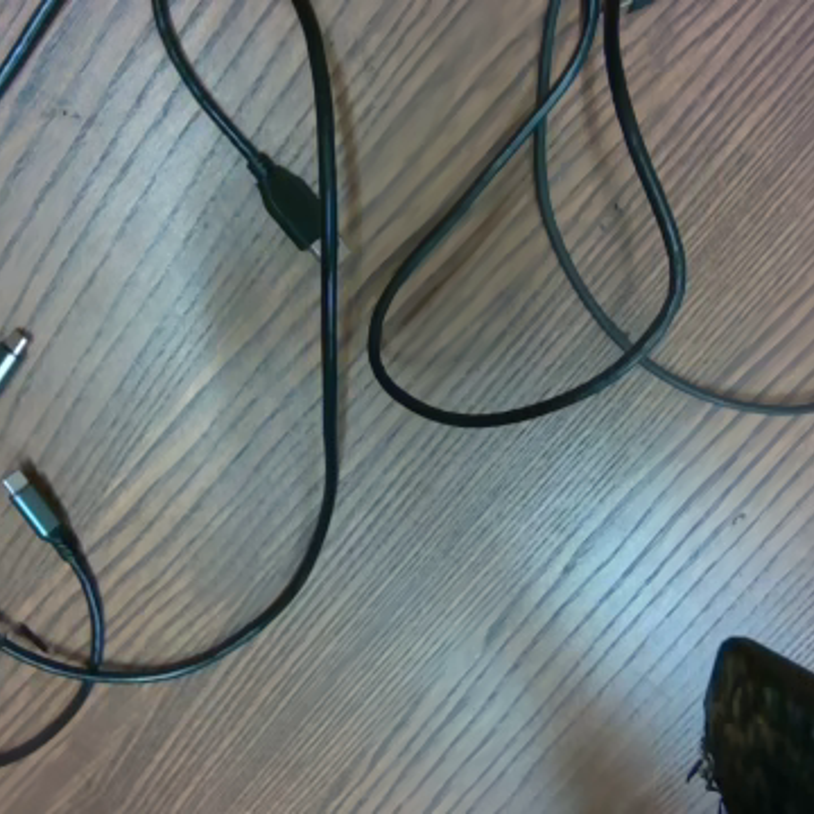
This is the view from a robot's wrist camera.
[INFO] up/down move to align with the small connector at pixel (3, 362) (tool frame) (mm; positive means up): -28
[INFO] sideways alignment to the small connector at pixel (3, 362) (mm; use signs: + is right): -133
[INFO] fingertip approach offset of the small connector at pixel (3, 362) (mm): 182
